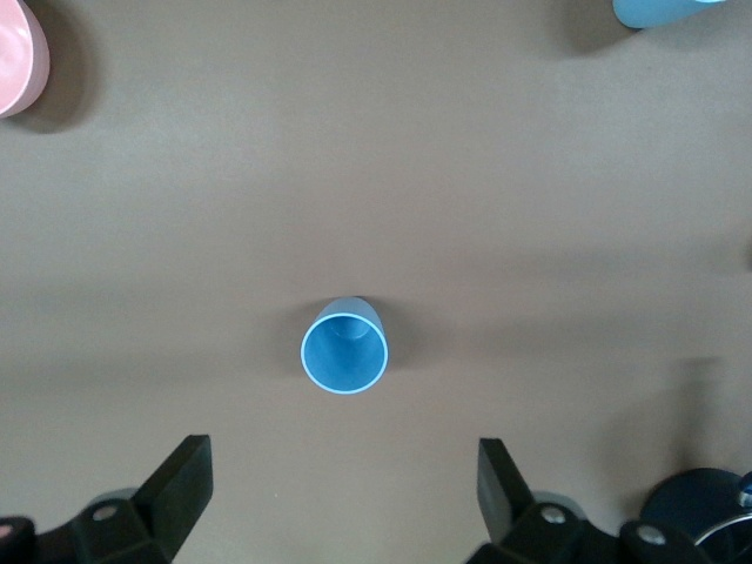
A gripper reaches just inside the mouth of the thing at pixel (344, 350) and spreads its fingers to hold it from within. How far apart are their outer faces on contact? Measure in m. roughly 0.072 m
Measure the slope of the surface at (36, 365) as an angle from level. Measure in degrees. roughly 0°
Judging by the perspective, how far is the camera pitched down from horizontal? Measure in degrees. roughly 76°
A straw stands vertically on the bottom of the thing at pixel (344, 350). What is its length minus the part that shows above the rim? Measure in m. roughly 0.104 m
